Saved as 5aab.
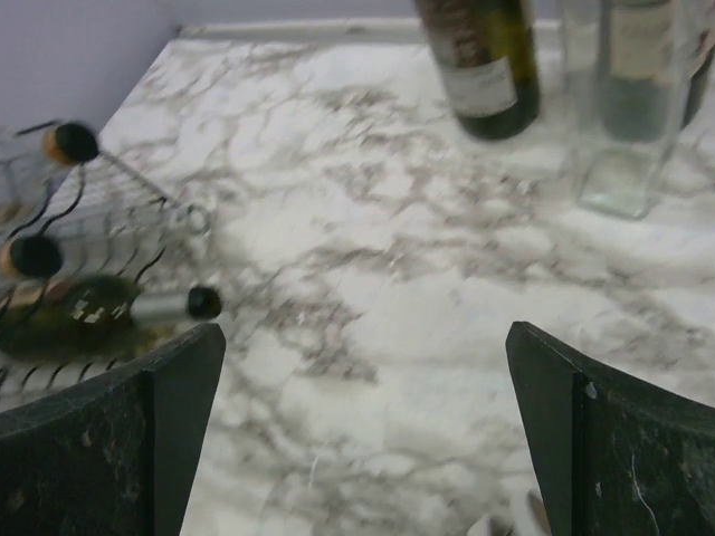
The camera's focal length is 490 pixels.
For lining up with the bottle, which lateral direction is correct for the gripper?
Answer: right
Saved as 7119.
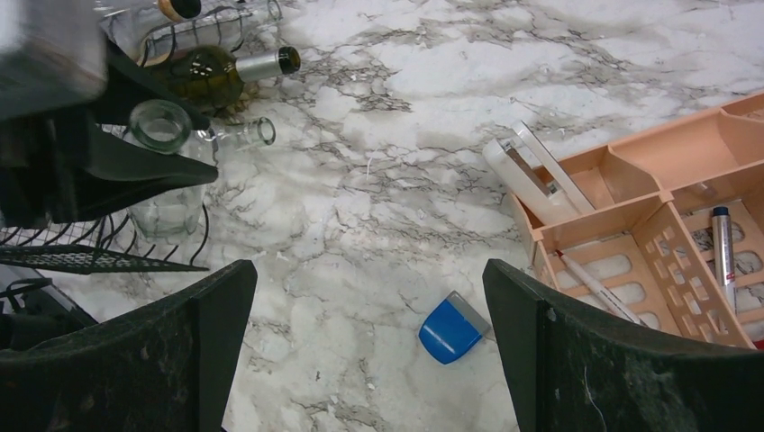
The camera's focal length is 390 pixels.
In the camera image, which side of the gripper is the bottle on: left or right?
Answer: left
